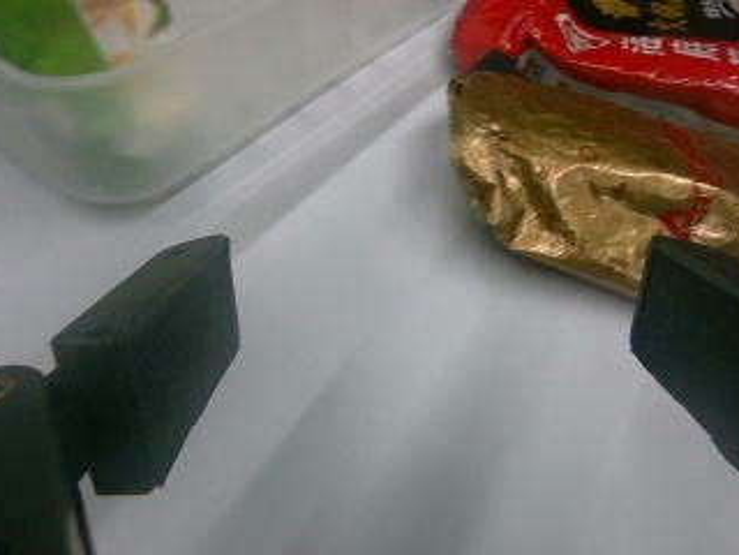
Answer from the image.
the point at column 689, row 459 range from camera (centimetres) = 13
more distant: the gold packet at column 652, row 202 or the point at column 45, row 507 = gold packet at column 652, row 202
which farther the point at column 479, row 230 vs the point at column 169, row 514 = point at column 479, row 230
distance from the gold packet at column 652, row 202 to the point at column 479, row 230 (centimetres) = 5
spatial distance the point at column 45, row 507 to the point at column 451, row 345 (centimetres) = 11
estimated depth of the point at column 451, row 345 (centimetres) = 14
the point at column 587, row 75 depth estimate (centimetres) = 19
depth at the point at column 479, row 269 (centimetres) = 16
